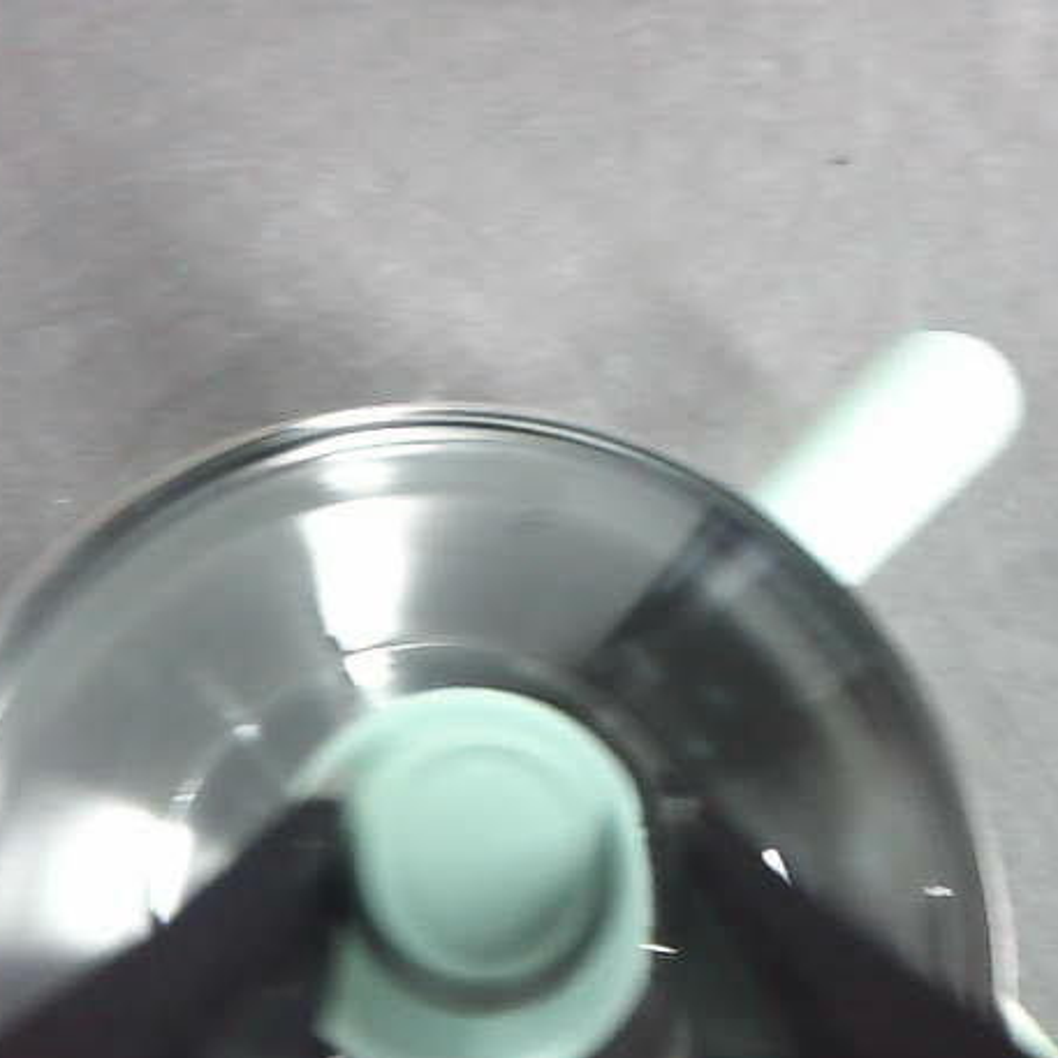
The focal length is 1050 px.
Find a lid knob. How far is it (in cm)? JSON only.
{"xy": [489, 864], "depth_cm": 11.0}
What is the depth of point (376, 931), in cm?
10.9
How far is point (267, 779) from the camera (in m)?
0.20
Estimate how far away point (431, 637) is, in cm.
19.9
